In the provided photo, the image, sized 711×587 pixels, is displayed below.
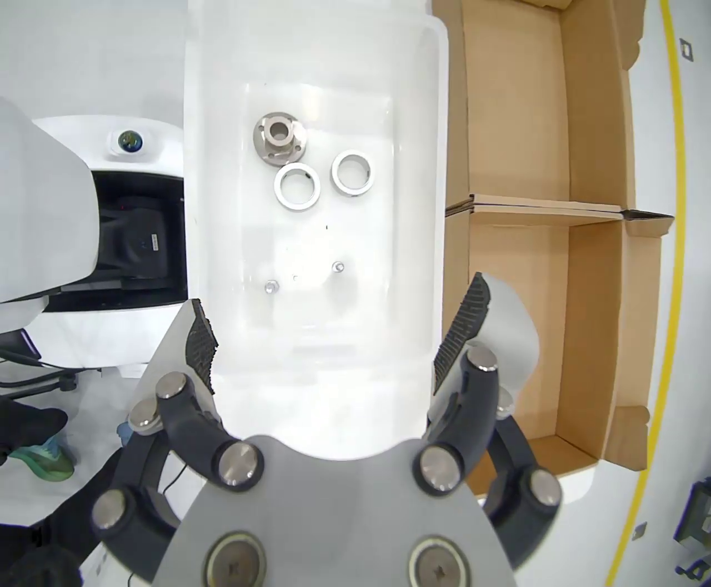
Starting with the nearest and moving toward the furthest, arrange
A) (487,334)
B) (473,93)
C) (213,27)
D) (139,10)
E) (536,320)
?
1. (487,334)
2. (213,27)
3. (473,93)
4. (536,320)
5. (139,10)

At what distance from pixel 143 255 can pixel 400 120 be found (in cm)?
64.6

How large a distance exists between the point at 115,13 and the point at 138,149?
75.6cm

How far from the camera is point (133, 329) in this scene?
582 mm

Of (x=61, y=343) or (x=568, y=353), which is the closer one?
(x=568, y=353)

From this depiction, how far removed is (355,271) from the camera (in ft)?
1.02

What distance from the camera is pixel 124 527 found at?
0.06 meters

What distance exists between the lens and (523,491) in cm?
6.1

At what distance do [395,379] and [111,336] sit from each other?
622 mm

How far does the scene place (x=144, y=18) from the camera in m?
0.80

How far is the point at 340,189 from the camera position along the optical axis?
290 millimetres

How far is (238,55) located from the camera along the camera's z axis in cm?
27.4

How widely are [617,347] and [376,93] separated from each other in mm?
424

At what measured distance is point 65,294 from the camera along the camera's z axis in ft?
2.02

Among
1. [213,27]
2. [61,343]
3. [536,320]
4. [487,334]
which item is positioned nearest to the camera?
[487,334]

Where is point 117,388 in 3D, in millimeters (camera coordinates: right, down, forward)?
(-713, 324, 829)

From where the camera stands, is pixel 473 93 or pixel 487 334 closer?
pixel 487 334

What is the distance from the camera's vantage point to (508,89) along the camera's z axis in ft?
1.05

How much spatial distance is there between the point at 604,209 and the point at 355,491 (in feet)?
1.32

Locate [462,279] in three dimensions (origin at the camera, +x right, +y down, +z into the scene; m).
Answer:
(0.124, -0.007, 0.271)

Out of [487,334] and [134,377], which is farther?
[134,377]

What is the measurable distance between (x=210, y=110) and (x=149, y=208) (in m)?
0.48

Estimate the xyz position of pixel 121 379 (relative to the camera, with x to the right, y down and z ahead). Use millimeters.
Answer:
(-696, 295, 829)
